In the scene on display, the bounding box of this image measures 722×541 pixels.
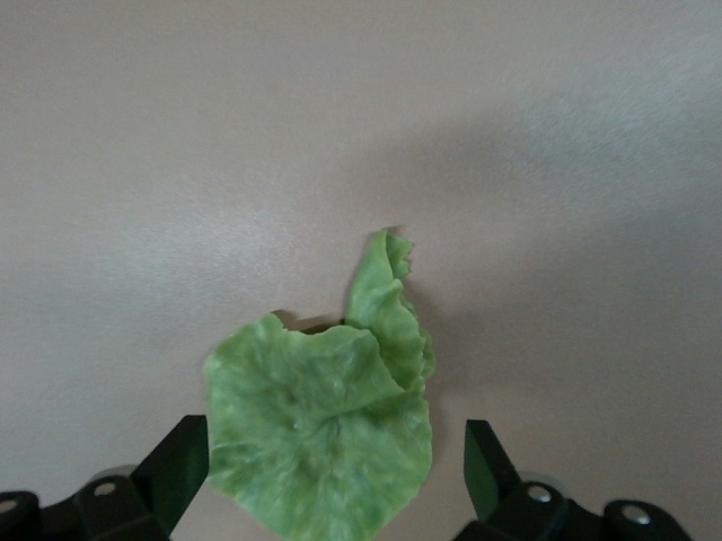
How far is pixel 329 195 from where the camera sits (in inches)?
7.42

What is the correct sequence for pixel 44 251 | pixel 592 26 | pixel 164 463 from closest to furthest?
1. pixel 164 463
2. pixel 592 26
3. pixel 44 251

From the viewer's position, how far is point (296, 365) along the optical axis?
7.37 inches

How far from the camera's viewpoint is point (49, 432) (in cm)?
20.9

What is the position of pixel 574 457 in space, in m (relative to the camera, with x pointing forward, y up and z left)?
(0.200, -0.084, -0.097)

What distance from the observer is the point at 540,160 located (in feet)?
0.60

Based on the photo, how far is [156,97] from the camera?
18.5 cm

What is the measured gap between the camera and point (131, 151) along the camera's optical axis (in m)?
0.19

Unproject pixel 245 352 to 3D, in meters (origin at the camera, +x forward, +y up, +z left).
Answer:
(0.195, -0.034, 0.053)

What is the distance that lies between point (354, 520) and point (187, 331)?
0.12 m

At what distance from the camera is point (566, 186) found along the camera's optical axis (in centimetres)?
18.4

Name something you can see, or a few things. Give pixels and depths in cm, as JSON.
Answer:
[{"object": "ruffled green leaf", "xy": [328, 418], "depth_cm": 19.5}]

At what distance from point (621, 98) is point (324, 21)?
126 mm

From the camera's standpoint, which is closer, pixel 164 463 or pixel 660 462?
pixel 164 463

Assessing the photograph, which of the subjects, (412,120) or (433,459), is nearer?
(412,120)

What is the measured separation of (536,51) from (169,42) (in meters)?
0.15

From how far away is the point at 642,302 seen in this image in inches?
7.44

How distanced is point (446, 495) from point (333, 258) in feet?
0.41
